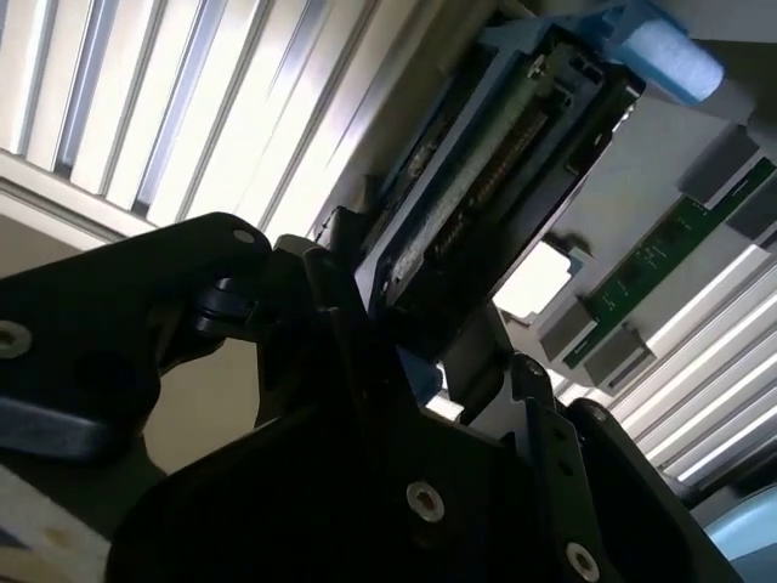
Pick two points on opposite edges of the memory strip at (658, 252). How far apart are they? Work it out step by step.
True size ≈ 2.1 cm
Edges: (644, 238), (674, 269)
Size in pixels = √((674 − 644)² + (269 − 238)²) = 43 px
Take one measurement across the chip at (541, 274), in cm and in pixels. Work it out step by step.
True size ≈ 4.2 cm
Edges: (509, 312), (560, 254)
Size in pixels = √((560 − 509)² + (312 − 254)²) = 77 px
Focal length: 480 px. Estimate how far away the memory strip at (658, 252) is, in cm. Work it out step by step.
Depth = focal length × true size ÷ size in pixels = 480 × 2.1 ÷ 43 = 23.4 cm
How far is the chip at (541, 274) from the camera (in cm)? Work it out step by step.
Depth = focal length × true size ÷ size in pixels = 480 × 4.2 ÷ 77 = 26.2 cm
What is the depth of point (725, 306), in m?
0.28
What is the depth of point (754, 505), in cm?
32.3
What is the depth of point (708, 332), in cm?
29.0
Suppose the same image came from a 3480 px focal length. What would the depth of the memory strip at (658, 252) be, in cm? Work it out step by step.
Depth = focal length × true size ÷ size in pixels = 3480 × 2.1 ÷ 43 = 170.0 cm
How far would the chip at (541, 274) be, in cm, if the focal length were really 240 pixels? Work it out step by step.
Depth = focal length × true size ÷ size in pixels = 240 × 4.2 ÷ 77 = 13.1 cm
